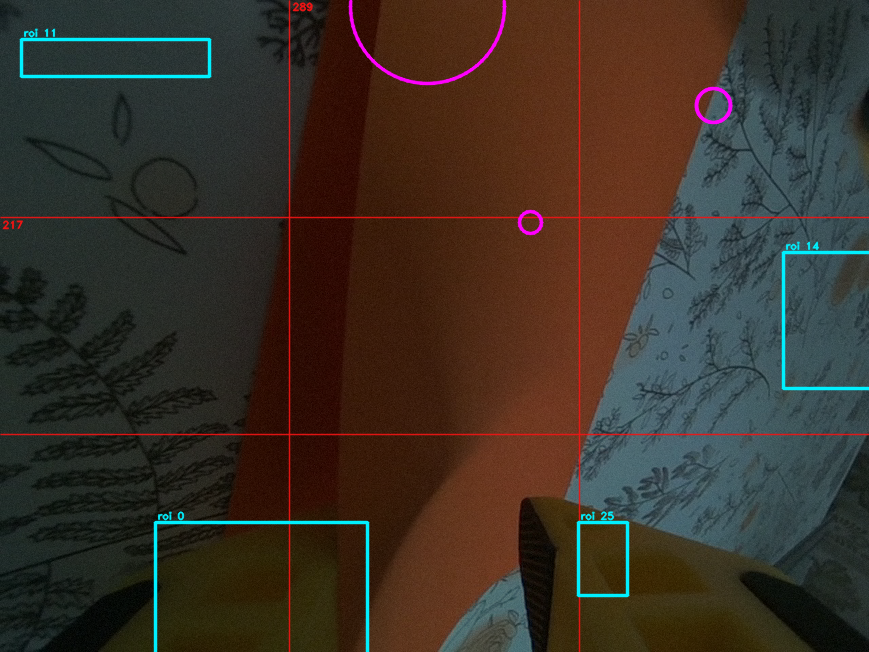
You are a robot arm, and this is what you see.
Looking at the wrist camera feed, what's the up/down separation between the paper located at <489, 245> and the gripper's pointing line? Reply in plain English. Viewed through the wrist-mounted camera, the paper located at <489, 245> is displaced vertically from the gripper's boresight by 1.7 inches up.
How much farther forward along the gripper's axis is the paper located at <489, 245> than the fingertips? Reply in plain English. Looking down the gripper's axis, the fingertips are behind the paper located at <489, 245> by 0.9 inches.
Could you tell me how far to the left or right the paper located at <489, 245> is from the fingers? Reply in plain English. The lateral move that lines the hand up with the paper located at <489, 245> is 0.3 inches to the right.
